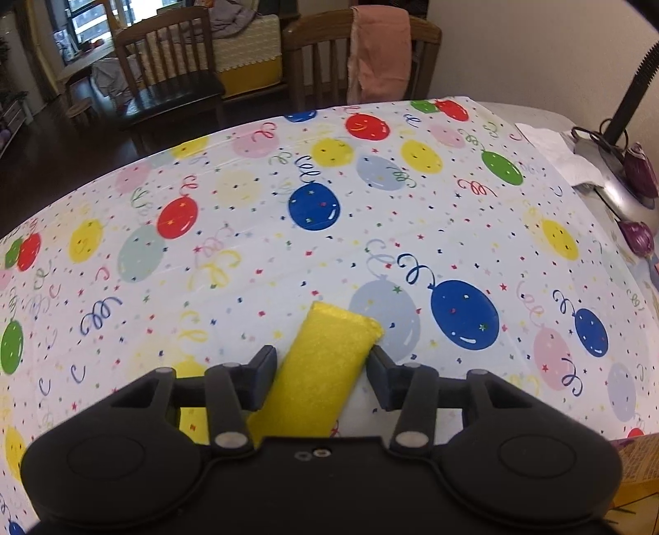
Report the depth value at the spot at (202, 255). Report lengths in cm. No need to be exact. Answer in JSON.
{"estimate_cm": 20}
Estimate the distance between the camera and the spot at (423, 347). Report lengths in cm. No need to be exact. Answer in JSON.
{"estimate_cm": 17}
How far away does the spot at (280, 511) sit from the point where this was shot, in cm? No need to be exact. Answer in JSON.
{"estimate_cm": 4}
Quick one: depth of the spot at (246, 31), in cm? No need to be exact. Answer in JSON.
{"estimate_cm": 106}
